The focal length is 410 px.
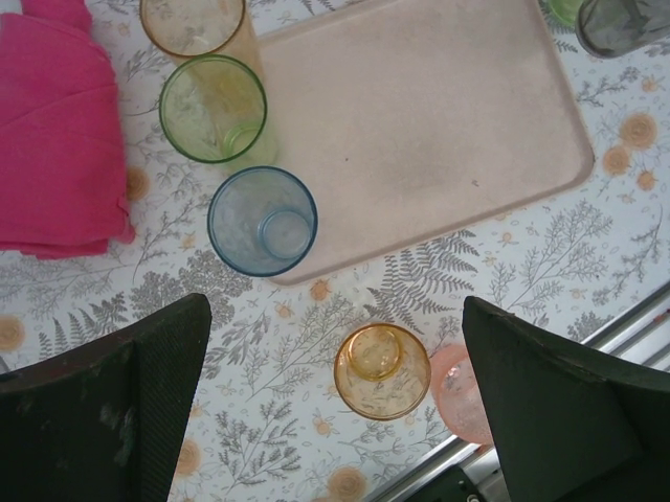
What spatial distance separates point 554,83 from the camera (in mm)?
445

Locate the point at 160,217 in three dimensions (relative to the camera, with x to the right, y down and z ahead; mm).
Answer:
(-189, -39, 453)

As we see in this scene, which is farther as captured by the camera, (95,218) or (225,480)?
(225,480)

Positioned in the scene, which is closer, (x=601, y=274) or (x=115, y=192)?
(x=115, y=192)

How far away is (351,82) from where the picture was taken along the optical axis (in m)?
0.45

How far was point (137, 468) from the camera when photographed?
0.10m

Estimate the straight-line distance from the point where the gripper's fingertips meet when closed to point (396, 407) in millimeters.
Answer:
254

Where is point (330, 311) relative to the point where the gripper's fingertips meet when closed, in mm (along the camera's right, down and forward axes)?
(-2, 45, 295)

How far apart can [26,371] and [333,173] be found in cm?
39.0

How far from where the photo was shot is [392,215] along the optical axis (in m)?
0.44

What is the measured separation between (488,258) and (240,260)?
26.9 cm

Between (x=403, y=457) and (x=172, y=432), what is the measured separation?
384 millimetres

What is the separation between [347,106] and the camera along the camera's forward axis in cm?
45.0

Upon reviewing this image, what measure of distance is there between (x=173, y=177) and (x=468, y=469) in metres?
0.45

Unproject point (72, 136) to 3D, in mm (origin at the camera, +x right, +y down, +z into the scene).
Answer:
(-248, -111, 390)

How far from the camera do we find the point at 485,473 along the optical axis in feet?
1.43

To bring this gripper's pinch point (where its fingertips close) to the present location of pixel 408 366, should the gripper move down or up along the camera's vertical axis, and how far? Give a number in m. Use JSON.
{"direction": "down", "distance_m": 0.096}

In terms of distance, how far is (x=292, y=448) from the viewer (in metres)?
0.44

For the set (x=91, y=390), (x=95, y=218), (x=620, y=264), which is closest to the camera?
(x=91, y=390)

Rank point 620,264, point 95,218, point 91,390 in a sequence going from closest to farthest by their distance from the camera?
1. point 91,390
2. point 95,218
3. point 620,264

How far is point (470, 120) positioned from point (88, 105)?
39.2cm

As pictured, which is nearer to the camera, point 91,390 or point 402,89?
point 91,390

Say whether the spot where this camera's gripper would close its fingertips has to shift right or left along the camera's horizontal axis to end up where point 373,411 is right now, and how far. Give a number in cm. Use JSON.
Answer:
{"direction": "right", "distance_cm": 3.6}

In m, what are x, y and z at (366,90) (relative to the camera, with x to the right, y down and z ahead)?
(0.040, -0.178, 0.450)

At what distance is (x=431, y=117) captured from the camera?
1.467 feet

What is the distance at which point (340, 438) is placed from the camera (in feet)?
1.44

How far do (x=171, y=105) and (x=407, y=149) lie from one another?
0.803 feet
